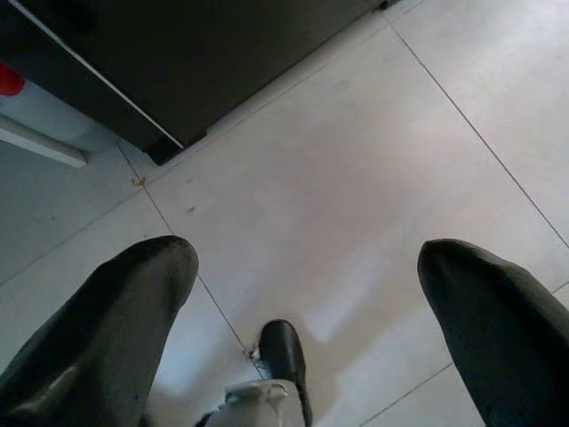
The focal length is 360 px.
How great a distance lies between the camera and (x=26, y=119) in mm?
548

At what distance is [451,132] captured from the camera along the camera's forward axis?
0.68m

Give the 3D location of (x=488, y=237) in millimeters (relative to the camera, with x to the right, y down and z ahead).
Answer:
(376, 50, 659)

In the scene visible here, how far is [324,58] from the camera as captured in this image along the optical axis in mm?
696

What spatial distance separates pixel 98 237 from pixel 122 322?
73.3 cm

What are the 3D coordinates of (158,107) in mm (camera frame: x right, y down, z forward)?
(-176, -144, 497)

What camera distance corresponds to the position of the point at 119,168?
2.345ft

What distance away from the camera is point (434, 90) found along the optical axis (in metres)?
0.69

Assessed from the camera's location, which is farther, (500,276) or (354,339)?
(354,339)

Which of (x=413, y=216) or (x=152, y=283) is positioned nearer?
(x=152, y=283)

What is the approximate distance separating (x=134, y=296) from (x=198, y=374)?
0.68 m

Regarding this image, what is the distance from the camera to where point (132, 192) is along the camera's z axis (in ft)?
2.33

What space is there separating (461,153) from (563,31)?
12.01 inches

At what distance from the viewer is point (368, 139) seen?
0.69 meters

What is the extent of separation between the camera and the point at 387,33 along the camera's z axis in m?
0.70

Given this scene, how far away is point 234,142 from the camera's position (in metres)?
0.70

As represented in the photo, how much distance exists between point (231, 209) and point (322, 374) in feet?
1.14

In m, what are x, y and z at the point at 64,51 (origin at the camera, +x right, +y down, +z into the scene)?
(-0.207, -0.150, 0.333)

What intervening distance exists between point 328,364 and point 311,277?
159 mm

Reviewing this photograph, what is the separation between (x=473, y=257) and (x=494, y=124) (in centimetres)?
71.5

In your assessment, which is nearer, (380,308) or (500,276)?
(500,276)
